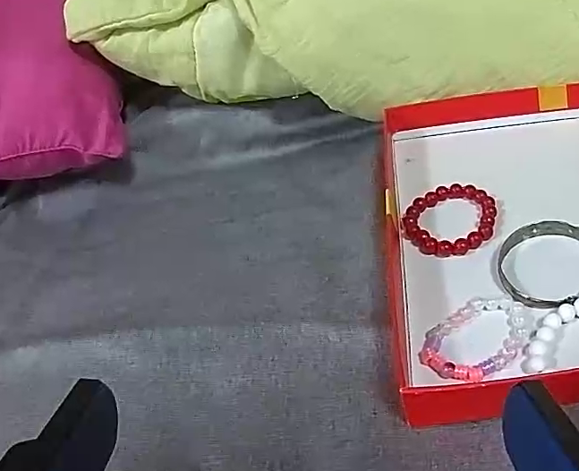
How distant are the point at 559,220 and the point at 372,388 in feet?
0.502

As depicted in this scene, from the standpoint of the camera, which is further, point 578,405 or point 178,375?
point 178,375

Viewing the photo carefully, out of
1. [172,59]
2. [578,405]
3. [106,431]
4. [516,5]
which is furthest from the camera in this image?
[172,59]

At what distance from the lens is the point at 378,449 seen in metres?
0.230

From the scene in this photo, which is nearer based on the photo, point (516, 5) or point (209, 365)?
point (209, 365)

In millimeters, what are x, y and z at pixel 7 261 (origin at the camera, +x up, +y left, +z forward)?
(-24, 258, 456)

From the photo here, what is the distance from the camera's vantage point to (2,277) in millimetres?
435

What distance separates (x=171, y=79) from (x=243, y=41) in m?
0.082

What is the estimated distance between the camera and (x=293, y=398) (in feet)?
0.873

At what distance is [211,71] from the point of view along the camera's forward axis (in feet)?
1.509

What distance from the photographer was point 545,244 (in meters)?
0.299

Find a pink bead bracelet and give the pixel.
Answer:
(472,339)

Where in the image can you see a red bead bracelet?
(448, 220)

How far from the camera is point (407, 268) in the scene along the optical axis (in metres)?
0.319

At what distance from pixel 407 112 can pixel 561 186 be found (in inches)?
5.56

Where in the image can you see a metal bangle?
[553,261]

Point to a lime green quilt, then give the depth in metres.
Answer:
(441, 7), 0.389 metres

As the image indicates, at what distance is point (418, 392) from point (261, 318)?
12.1 cm

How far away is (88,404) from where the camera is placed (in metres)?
0.100

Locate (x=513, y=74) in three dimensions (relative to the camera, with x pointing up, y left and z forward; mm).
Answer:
(129, -178, 401)

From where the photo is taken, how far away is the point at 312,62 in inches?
16.39
